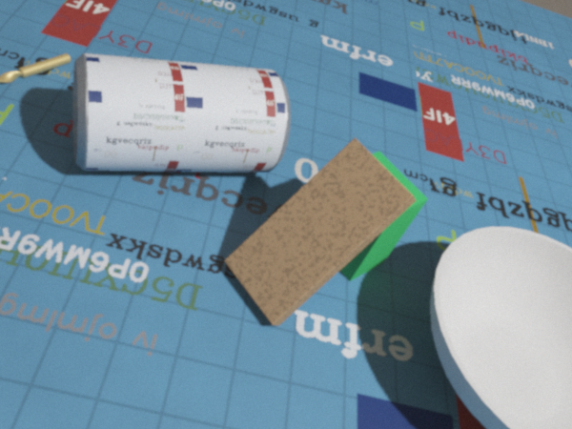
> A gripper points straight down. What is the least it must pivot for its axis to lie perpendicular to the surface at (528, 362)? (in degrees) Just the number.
0
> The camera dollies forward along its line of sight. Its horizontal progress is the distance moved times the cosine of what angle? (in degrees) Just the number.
45
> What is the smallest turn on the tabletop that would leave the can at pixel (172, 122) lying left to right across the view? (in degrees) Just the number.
16
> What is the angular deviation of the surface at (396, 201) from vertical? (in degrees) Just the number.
43
